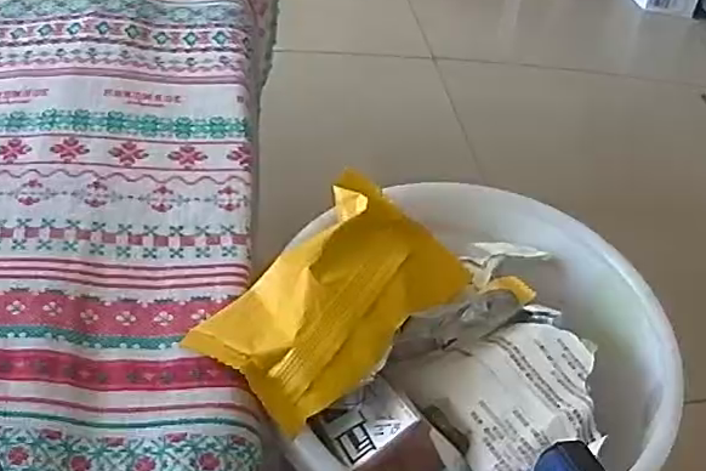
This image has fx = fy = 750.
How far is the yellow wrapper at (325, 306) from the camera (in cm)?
28.3
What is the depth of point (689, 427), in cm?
62.4
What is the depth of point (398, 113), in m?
0.927
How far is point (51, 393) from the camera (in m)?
0.251
